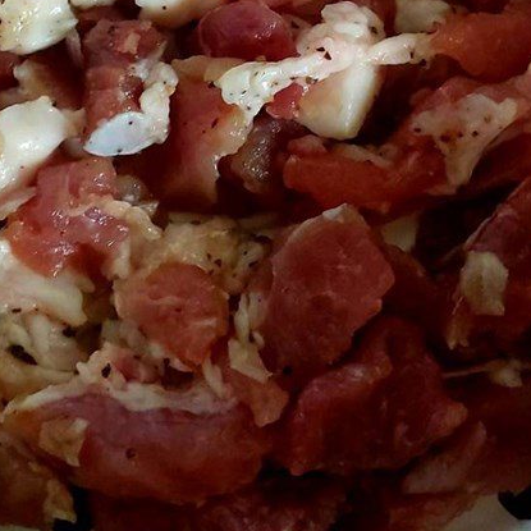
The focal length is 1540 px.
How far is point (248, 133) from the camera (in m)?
0.342
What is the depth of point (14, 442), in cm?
32.5
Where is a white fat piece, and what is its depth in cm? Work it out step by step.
Position in the image: (320, 58)
Edges: (223, 94), (420, 37)
Apparent size = √((420 − 223)² + (94 − 37)²) = 205 px
Physical size ≈ 4.5 cm
Depth = focal length × physical size / apparent size = 1540 × 4.5 / 205 = 33.8 cm
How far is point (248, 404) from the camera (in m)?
0.313
